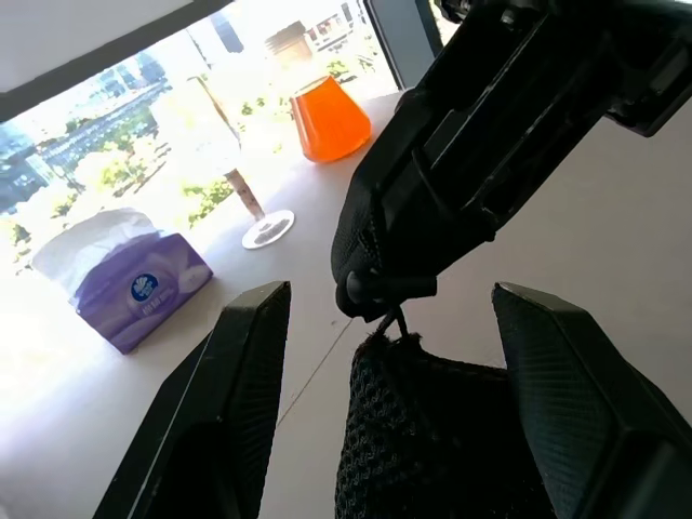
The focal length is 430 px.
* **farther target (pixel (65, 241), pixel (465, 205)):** pixel (65, 241)
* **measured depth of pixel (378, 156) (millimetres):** 97
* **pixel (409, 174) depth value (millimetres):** 91
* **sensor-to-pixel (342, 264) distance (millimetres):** 103
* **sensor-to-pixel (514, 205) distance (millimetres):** 85
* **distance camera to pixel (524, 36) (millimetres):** 85
